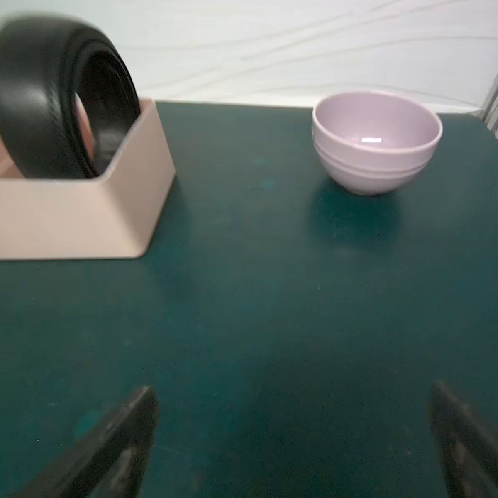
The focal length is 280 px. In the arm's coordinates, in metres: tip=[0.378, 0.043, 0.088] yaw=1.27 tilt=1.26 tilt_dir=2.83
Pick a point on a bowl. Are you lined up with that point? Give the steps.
Bowl: at (376, 132)
Where the gripper would land if it went straight down: (277, 459)
Offset right in the image ≈ 0.105 m
Offset up in the image ≈ 0.280 m
Image right, in the arm's axes = (cos(yaw), sin(yaw)) = (cos(1.27), sin(1.27)) = (0.296, 0.955)
Image up, in the arm's axes = (-sin(yaw), cos(yaw)) = (-0.955, 0.296)
Move = offset right * image right + offset up * image up = 0.105 * (0.296, 0.955) + 0.280 * (-0.955, 0.296) = (-0.236, 0.183) m
Target = tip + move = (0.378, 0.043) + (-0.236, 0.183) = (0.142, 0.226) m
Length of the move = sqrt((-0.236)^2 + 0.183^2) = 0.299 m
Lined up (within 0.02 m)? 0.299 >= 0.02, so no
